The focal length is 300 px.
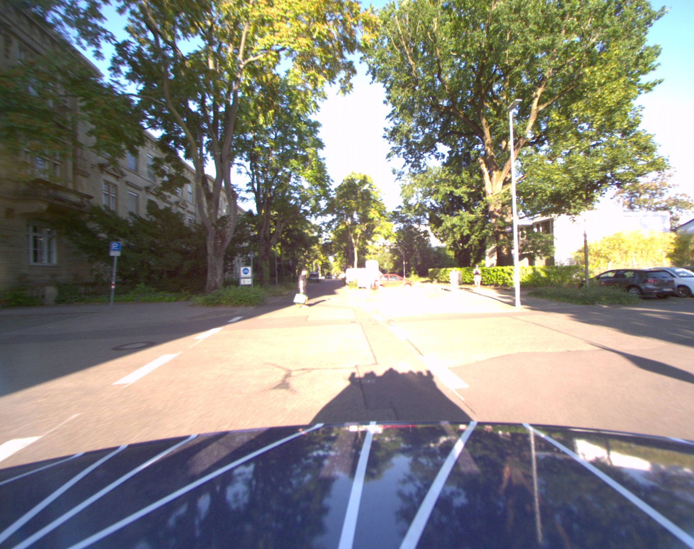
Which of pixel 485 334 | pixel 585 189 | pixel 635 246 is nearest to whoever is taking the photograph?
pixel 485 334

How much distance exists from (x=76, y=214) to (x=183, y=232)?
21.4 ft

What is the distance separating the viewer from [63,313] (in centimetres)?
1514

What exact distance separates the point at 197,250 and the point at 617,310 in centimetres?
2541

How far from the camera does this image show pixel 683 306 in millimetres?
11493

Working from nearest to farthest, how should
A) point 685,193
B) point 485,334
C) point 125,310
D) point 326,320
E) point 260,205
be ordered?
point 485,334 < point 326,320 < point 125,310 < point 260,205 < point 685,193

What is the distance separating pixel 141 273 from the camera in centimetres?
1880

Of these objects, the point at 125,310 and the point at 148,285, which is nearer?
the point at 125,310

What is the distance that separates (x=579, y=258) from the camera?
20.0 metres

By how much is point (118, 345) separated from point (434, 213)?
31933 mm

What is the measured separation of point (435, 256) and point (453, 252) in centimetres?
1592

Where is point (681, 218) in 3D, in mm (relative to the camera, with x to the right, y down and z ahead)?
(49888, -8299, 39747)

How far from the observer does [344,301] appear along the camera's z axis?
19.7m

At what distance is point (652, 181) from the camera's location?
39391mm

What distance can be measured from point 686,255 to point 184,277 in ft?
114

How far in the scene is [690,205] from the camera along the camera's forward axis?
35.9 m

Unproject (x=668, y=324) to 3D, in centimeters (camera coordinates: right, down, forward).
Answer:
(946, 146, 789)

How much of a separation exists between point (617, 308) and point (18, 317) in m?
25.5

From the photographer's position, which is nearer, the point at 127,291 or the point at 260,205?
the point at 127,291

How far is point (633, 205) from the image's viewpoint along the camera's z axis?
138ft

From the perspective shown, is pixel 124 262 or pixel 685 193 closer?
pixel 124 262

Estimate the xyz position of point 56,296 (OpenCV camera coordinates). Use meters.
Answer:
(-16.13, 1.23, 18.30)

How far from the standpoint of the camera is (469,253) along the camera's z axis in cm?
3093
